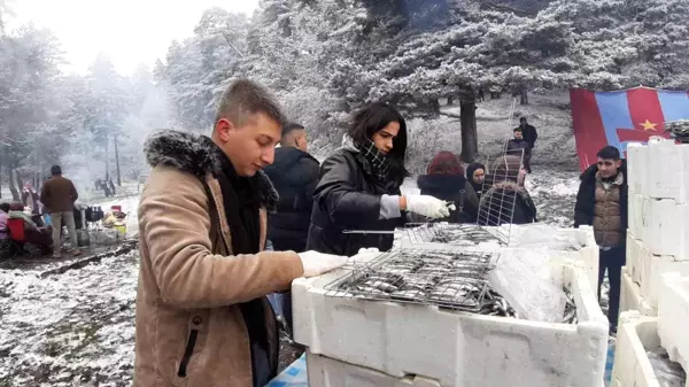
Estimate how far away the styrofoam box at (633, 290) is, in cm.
316.4
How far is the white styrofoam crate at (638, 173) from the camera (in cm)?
310.0
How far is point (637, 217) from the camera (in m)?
3.223
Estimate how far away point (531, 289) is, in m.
1.388
